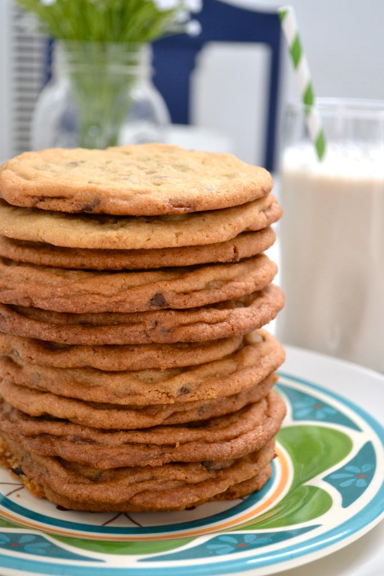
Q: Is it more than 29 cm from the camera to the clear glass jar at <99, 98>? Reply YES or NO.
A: YES.
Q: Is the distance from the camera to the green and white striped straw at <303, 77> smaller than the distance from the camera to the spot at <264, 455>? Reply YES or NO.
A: NO.
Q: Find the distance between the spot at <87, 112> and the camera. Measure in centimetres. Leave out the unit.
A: 65.2
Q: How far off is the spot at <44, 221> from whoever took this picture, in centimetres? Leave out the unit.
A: 35.9
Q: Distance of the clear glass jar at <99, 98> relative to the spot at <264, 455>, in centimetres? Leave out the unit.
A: 32.1
